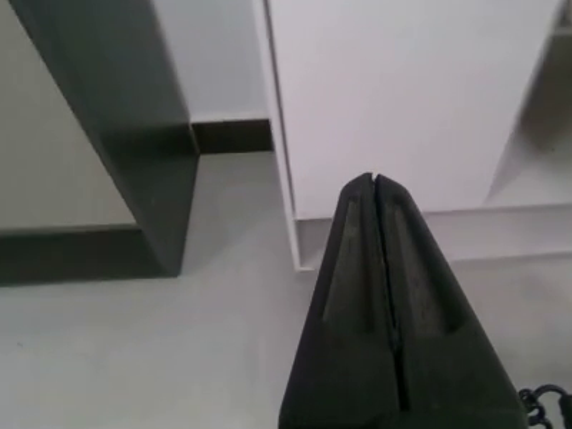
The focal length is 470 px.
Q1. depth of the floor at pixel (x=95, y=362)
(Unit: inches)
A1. The range from the camera to the floor at pixel (x=95, y=362) is 24.5 inches.

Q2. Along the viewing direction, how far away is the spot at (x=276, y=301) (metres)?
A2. Seen from the camera, the spot at (x=276, y=301) lies at a depth of 0.641 metres.

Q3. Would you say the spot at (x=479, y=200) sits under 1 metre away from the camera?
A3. Yes.

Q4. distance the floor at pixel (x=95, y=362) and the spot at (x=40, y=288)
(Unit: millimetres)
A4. The spot at (x=40, y=288) lies at a distance from the floor at pixel (x=95, y=362) of about 149 millimetres.

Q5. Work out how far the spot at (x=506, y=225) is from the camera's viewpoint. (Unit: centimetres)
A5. The z-distance from the camera to the spot at (x=506, y=225) is 63.2 centimetres.

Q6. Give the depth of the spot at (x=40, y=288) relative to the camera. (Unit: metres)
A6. The spot at (x=40, y=288) is at a depth of 0.692 metres.

